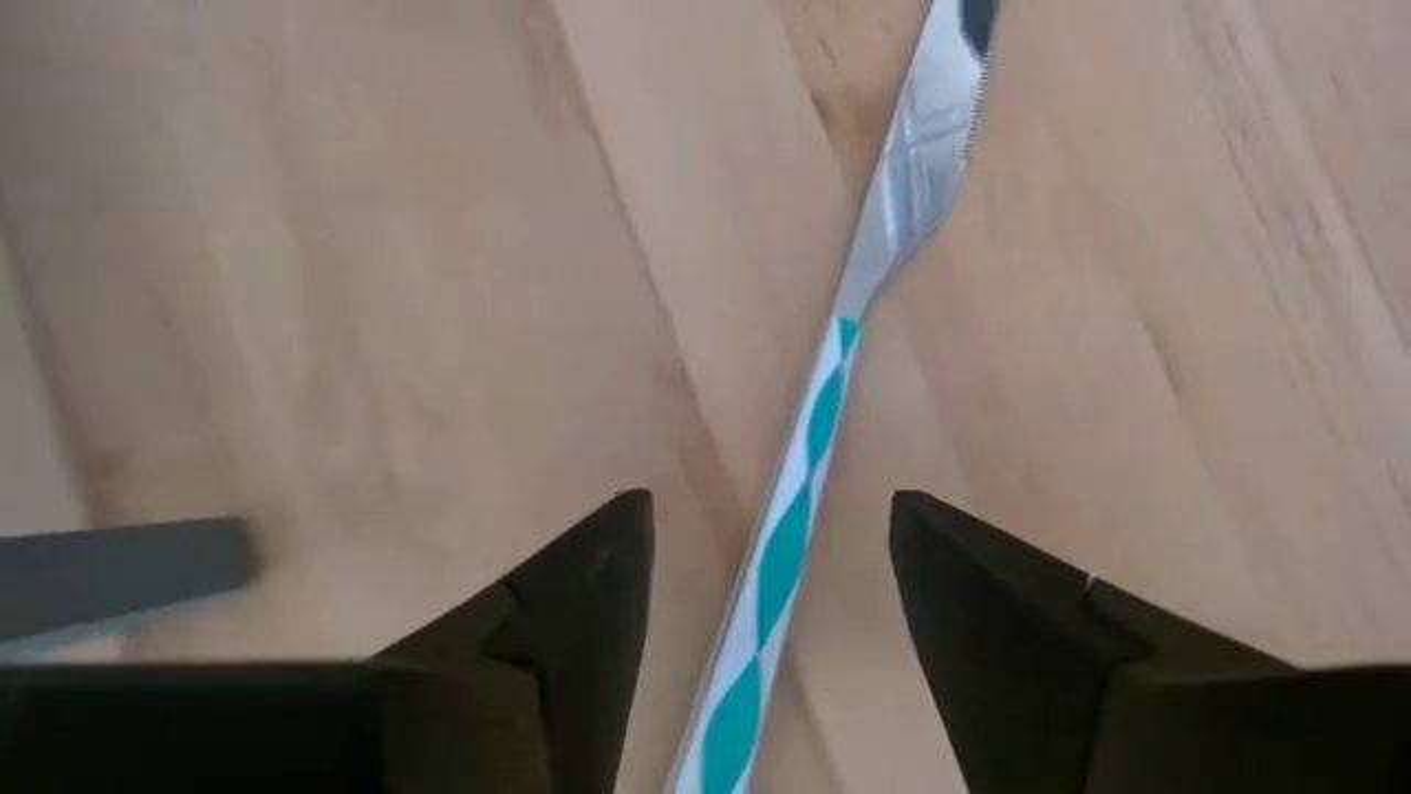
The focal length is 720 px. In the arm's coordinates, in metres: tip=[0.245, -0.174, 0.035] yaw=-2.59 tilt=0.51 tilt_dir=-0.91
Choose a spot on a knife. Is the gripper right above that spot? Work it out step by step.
Knife: pixel (922, 157)
Where the gripper would land: (772, 524)
Error right in the image ≈ 0.035 m
Error up in the image ≈ 0.082 m
Image right, in the arm's axes = (cos(yaw), sin(yaw)) = (cos(-2.59), sin(-2.59)) = (-0.852, -0.524)
Image up, in the arm's axes = (-sin(yaw), cos(yaw)) = (0.524, -0.852)
Move = error right × image right + error up × image up = 0.035 × (-0.852, -0.524) + 0.082 × (0.524, -0.852) = (0.013, -0.088) m
Goal = tip + move = (0.245, -0.174) + (0.013, -0.088) = (0.258, -0.262) m
Length of the move = √(0.013² + (-0.088)²) = 0.089 m
Lined up (within 0.02 m)? 0.089 ≥ 0.02, so no
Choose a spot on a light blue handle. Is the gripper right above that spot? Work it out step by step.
Light blue handle: pixel (733, 702)
Where the gripper would land: (772, 524)
Error right in the image ≈ -0.009 m
Error up in the image ≈ -0.036 m
Image right, in the arm's axes = (cos(yaw), sin(yaw)) = (cos(-2.59), sin(-2.59)) = (-0.852, -0.524)
Image up, in the arm's axes = (-sin(yaw), cos(yaw)) = (0.524, -0.852)
Move = error right × image right + error up × image up = -0.009 × (-0.852, -0.524) + (-0.036) × (0.524, -0.852) = (-0.011, 0.035) m
Goal = tip + move = (0.245, -0.174) + (-0.011, 0.035) = (0.234, -0.139) m
Length of the move = √((-0.011)² + 0.035²) = 0.037 m
Lined up (within 0.02 m)? 0.037 ≥ 0.02, so no
